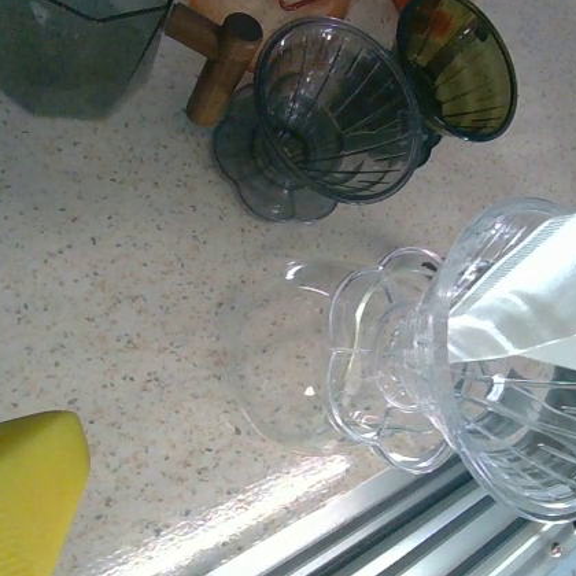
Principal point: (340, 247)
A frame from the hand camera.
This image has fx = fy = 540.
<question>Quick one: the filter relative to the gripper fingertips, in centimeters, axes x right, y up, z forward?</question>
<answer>6.7, 1.8, 6.3</answer>
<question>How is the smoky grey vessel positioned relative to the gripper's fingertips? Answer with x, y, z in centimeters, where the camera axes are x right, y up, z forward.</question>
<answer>-10.8, 12.5, 10.9</answer>
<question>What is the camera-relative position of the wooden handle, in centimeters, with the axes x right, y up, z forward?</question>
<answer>-6.4, 9.3, 26.3</answer>
